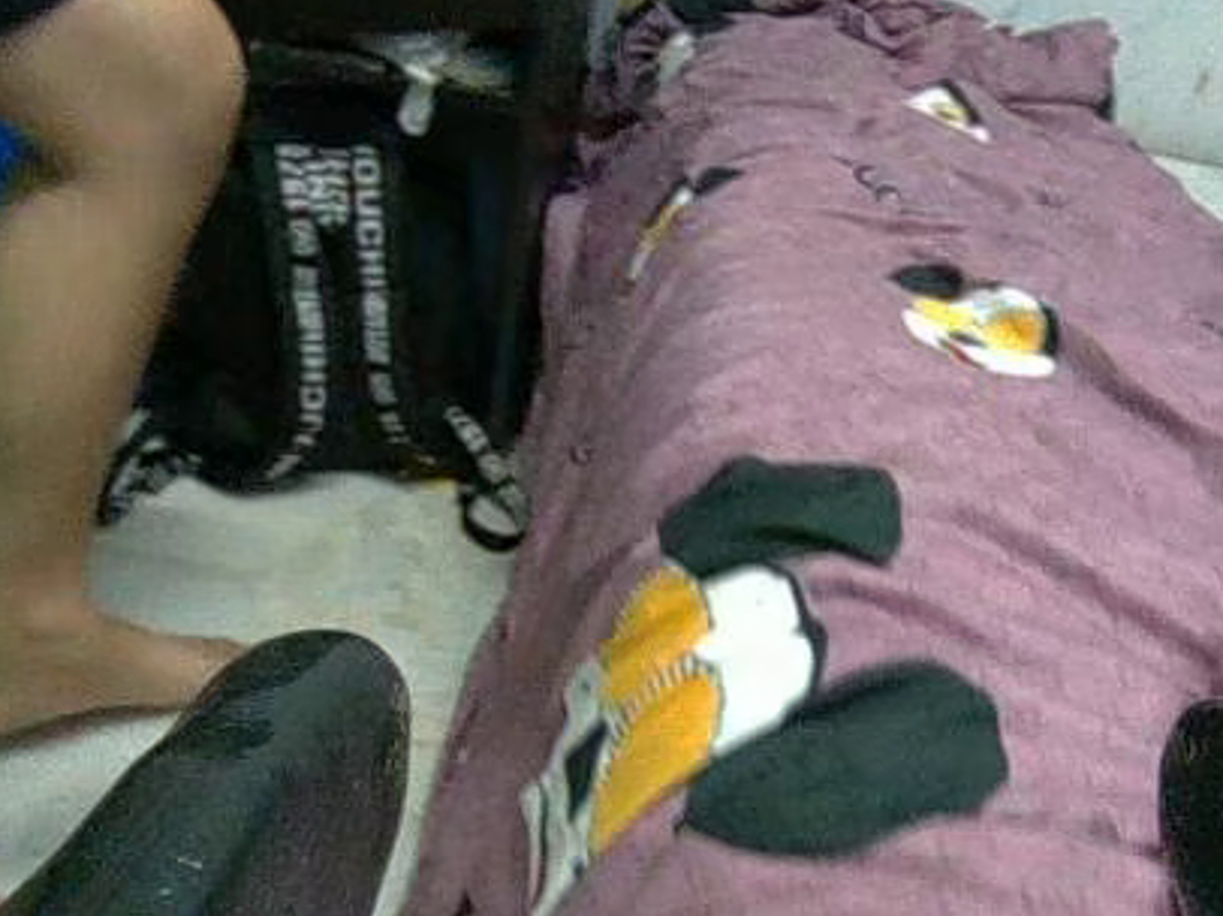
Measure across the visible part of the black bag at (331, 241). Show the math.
Physical size ≈ 36.8 cm
Edges: (316, 471), (345, 53)
Apparent size = √((345 − 316)² + (471 − 53)²) = 419 px
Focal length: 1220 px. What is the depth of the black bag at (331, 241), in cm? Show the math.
Distance = focal length × physical size ÷ apparent size = 1220 × 36.8 ÷ 419 = 107.2 cm
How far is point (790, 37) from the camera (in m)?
1.175
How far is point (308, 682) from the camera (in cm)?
8.9
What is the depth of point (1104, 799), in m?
0.359
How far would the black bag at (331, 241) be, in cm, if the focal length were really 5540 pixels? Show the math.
Distance = focal length × physical size ÷ apparent size = 5540 × 36.8 ÷ 419 = 486.6 cm
